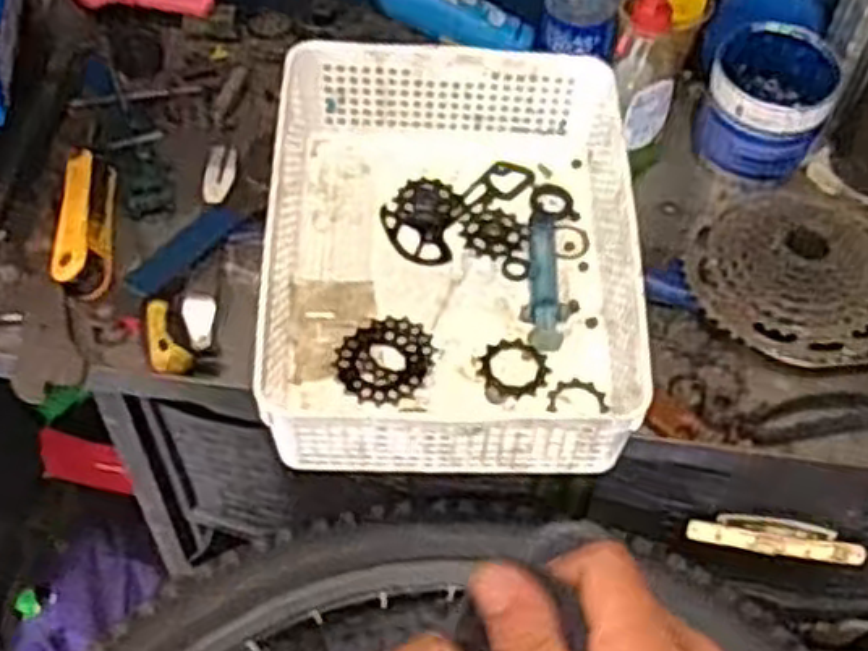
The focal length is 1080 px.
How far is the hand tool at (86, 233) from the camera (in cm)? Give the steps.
Opposite edges: (96, 154), (75, 297)
Physical size across the line of sight ~ 11.0 cm
Apparent size = sqrt((96 - 75)**2 + (297 - 154)**2) = 145 px
Depth = focal length * physical size / apparent size = 1080 * 11.0 / 145 = 81.9 cm
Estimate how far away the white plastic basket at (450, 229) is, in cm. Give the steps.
Opposite edges: (453, 48), (453, 477)
Physical size across the line of sight ~ 30.7 cm
Apparent size = 477 - 48 = 429 px
Depth = focal length * physical size / apparent size = 1080 * 30.7 / 429 = 77.3 cm
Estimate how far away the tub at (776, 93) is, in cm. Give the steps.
Opposite edges: (789, 25), (745, 181)
Physical size across the line of sight ~ 13.6 cm
Apparent size = sqrt((789 - 745)**2 + (181 - 25)**2) = 162 px
Depth = focal length * physical size / apparent size = 1080 * 13.6 / 162 = 90.7 cm
